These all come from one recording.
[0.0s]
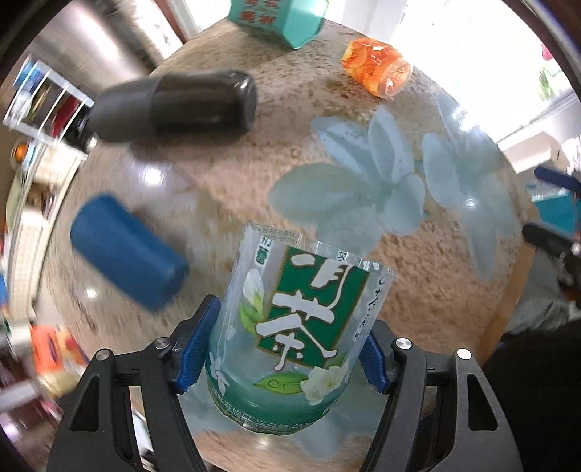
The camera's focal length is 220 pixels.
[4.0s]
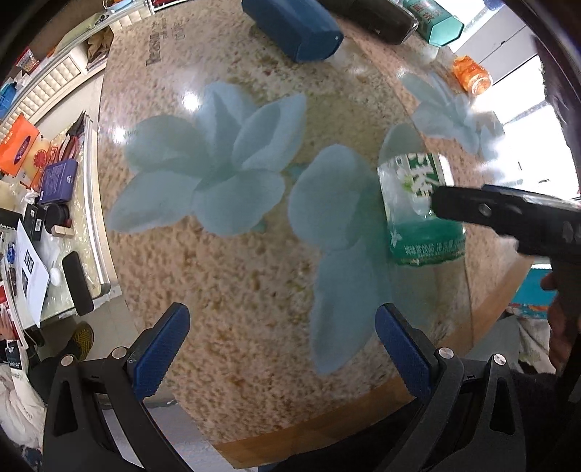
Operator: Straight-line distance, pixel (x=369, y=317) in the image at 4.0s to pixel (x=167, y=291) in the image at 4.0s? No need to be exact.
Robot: about 17 cm
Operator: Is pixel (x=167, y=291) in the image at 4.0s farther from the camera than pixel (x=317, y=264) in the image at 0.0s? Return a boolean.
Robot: true
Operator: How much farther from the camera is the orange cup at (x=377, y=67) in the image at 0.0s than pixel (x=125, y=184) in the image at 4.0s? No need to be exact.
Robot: 3 cm
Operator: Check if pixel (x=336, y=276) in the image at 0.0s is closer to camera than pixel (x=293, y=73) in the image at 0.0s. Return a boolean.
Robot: true
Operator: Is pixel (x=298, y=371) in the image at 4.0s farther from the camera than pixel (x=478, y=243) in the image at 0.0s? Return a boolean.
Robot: false
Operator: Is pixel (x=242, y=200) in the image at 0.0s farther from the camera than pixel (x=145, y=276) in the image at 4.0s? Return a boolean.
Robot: true
